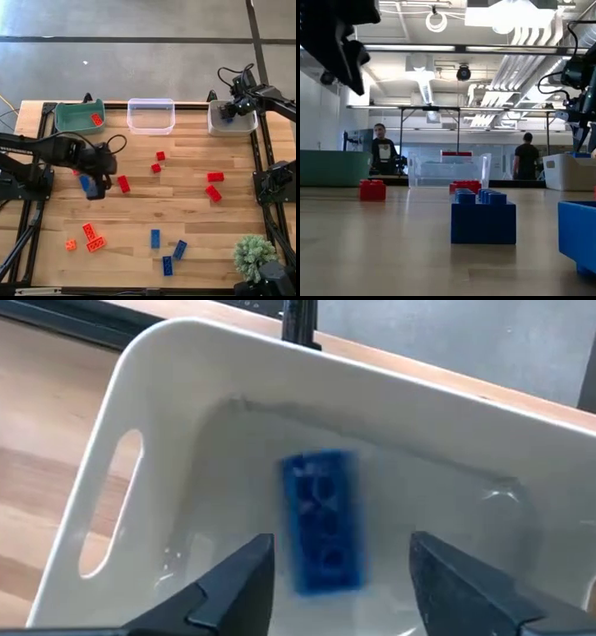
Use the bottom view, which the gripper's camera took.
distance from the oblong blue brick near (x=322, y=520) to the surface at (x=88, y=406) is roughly 142 mm
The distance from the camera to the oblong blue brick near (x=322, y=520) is 194 mm.
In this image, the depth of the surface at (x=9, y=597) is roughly 203 mm.
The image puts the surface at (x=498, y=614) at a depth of 61 mm.
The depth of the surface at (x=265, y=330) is 214 mm.
